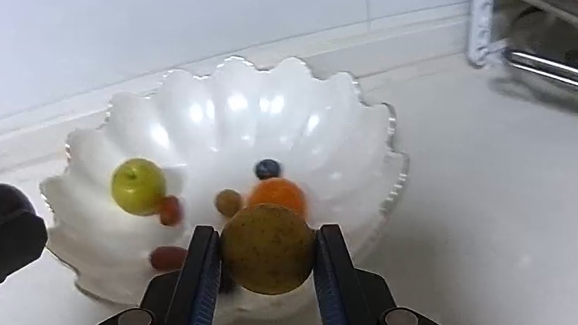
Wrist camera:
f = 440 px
Which vertical direction in the frame gets the green apple near <139, 181> over to the white scalloped bowl near <206, 129>? Return JSON. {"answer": "up"}
Is the width of the green apple near <139, 181> shorter than 9 centimetres? Return JSON. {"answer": true}
